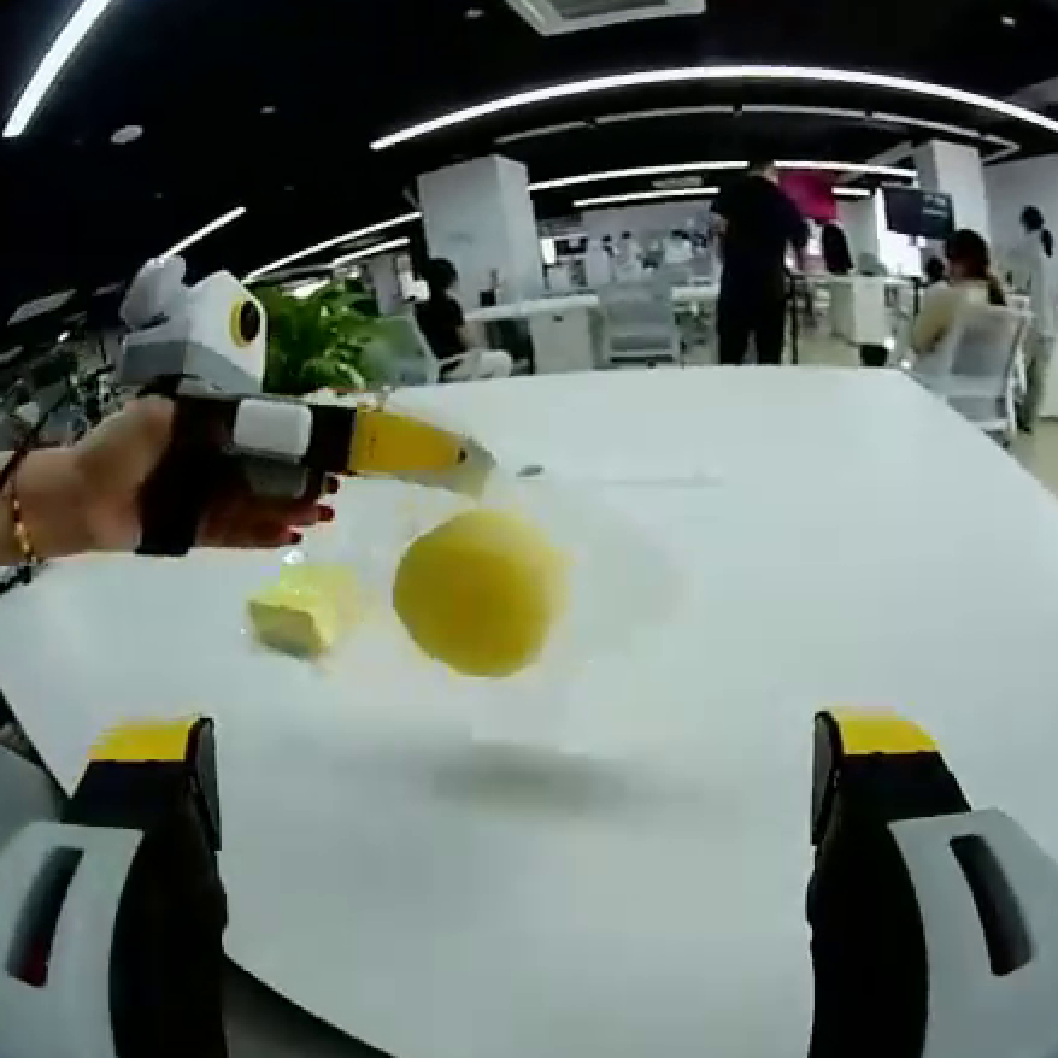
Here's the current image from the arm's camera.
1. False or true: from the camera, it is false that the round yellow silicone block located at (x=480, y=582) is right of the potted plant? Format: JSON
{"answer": "false"}
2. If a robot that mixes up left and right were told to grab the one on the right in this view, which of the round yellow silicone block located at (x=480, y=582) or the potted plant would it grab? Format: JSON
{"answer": "the potted plant"}
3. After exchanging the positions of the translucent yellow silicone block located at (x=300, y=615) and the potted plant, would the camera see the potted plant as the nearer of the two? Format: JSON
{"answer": "yes"}
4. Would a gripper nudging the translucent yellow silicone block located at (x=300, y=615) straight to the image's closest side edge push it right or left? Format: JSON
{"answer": "left"}
